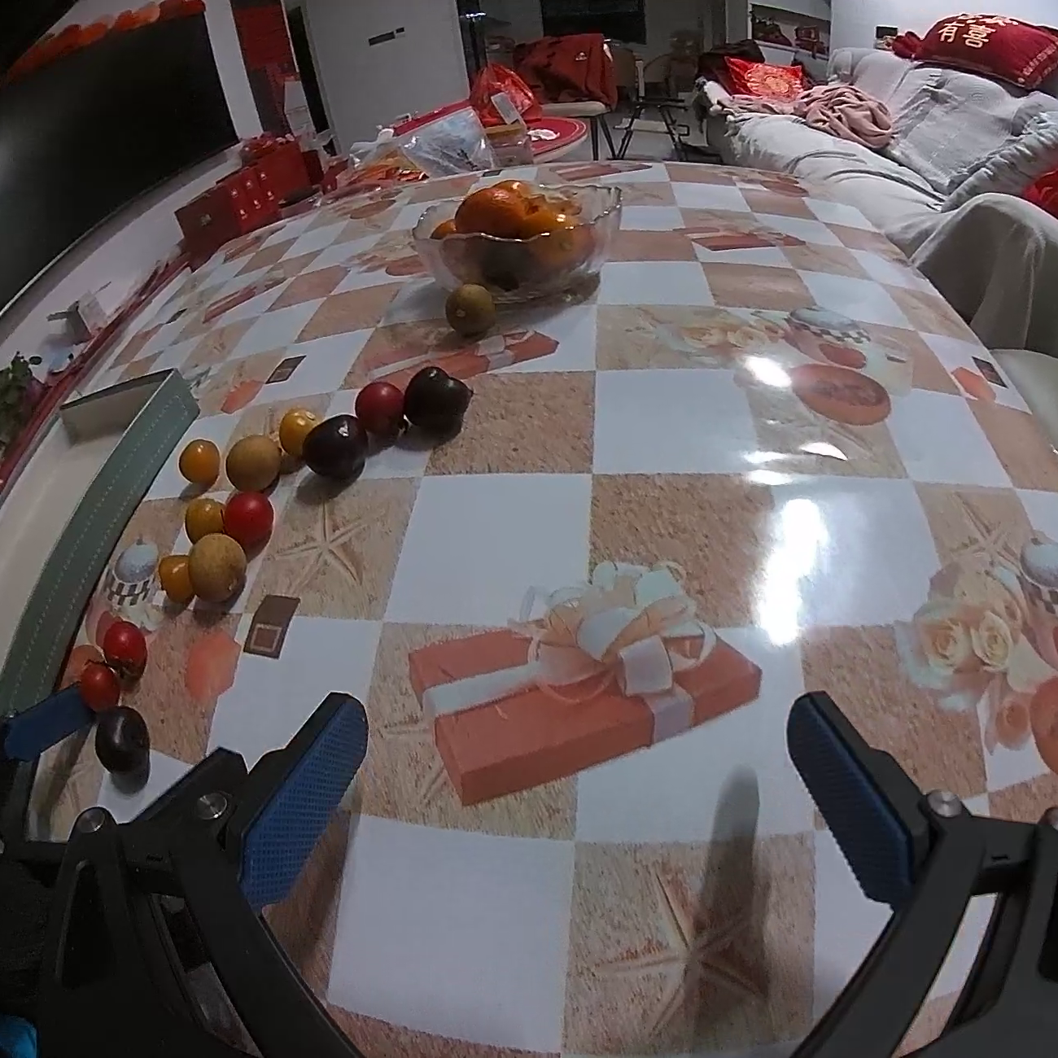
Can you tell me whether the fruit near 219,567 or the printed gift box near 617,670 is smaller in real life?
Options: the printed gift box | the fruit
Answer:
the fruit
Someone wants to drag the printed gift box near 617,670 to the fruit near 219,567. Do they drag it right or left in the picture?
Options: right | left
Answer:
left
